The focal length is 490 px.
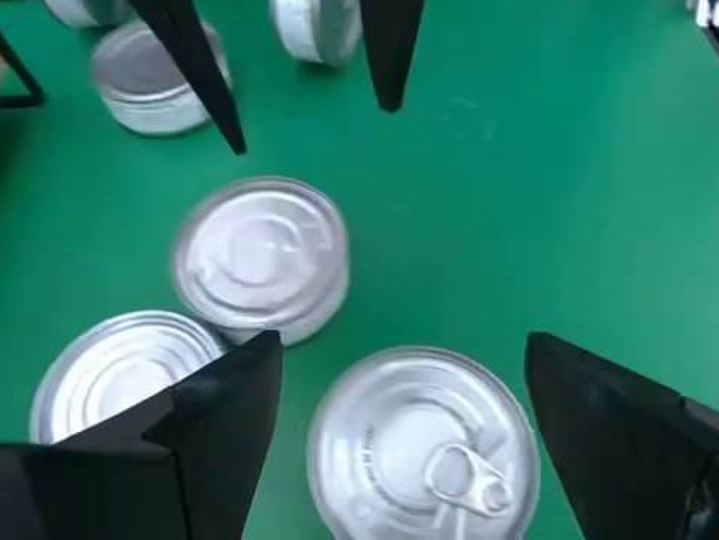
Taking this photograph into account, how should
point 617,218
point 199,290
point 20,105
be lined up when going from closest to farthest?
point 199,290 → point 617,218 → point 20,105

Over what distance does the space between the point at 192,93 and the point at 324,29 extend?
9.4 cm

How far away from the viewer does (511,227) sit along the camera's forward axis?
27.5cm

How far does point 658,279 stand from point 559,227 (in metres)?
0.06

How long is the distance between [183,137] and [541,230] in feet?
0.76

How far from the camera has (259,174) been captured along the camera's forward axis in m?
0.30

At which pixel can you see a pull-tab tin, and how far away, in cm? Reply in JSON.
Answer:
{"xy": [421, 465], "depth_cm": 17.7}

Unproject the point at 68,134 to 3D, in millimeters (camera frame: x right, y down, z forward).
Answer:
(-197, -91, 323)

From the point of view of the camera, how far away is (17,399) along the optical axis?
230 millimetres

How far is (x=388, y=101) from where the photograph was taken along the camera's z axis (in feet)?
0.56

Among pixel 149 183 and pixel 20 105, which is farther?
pixel 20 105

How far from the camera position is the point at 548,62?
0.35 m

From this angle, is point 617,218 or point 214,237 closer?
point 214,237

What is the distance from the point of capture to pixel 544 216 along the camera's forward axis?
27.8cm

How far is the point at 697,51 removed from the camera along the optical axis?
34.8 centimetres

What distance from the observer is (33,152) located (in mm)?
316

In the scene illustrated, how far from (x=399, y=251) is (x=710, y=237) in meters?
0.17

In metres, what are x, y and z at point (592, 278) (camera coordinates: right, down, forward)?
(0.122, 0.004, 0.256)
